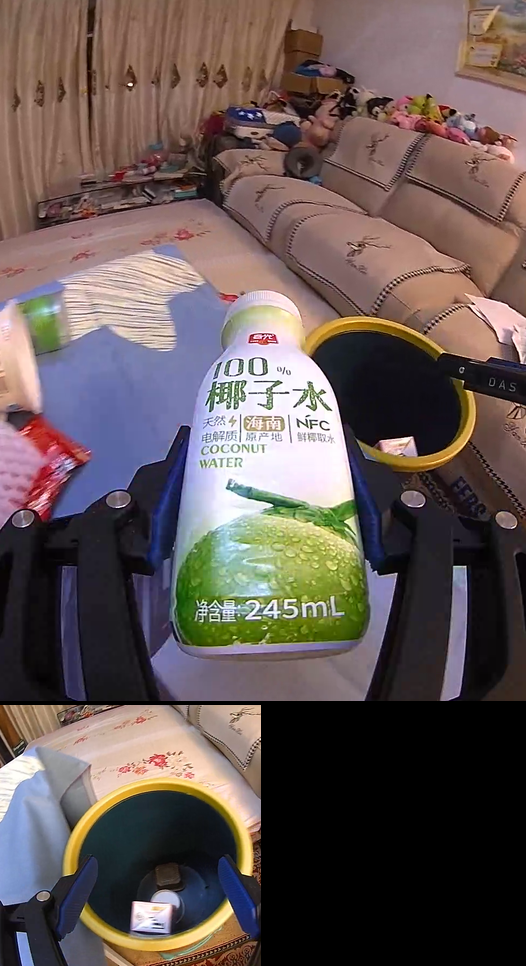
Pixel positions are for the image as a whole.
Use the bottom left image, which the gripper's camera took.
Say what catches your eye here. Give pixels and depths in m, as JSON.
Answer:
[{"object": "bin", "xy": [155, 863], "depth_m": 0.437}, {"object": "carton", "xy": [151, 918], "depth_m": 0.222}]

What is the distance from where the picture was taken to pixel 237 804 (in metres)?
0.747

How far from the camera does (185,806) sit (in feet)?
0.918

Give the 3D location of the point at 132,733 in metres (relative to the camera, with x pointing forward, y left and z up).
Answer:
(1.368, 0.000, 0.805)

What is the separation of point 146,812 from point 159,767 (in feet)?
2.688

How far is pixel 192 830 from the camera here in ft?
1.015

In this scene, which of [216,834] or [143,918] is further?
[216,834]

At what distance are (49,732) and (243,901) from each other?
291.8 centimetres

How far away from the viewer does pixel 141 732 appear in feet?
4.431

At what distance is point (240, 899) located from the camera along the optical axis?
0.076 meters

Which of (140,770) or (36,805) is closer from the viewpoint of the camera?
(36,805)

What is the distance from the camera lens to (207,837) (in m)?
0.280

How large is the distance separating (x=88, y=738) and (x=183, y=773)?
3.430 ft

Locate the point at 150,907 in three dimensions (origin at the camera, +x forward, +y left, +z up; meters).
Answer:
(0.228, -0.022, -0.091)

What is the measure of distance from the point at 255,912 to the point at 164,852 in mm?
343

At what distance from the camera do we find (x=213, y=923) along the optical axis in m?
0.156

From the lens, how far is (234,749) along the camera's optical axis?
2.396 ft

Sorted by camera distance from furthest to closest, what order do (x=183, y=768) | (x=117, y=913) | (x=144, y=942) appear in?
(x=183, y=768)
(x=117, y=913)
(x=144, y=942)
